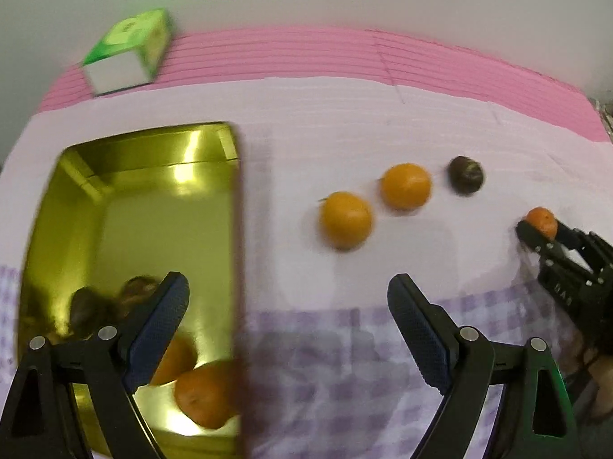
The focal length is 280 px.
[request] Is the breadth of the smooth round orange located at (x=347, y=220) smaller than 90 mm?
[reply] Yes.
[request] Which is the closer of the two, the dark fruit located at (x=467, y=175) or the smooth round orange located at (x=347, y=220)? Reply in plain English.
[reply] It looks like the smooth round orange is nearer.
